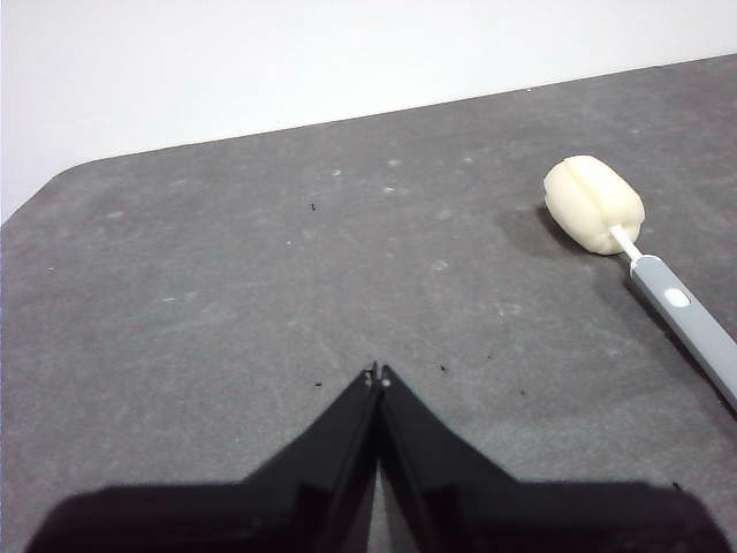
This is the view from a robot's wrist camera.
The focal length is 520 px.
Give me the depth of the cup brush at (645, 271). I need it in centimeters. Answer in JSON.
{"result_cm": 32.0}
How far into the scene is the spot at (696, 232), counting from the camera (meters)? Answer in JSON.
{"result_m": 0.390}
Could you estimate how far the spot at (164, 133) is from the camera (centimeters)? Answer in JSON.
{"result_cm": 71.5}
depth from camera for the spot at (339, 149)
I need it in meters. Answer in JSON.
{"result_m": 0.644}
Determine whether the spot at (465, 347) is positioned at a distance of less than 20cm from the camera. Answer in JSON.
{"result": false}
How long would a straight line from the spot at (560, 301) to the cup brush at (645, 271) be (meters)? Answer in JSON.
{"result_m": 0.053}
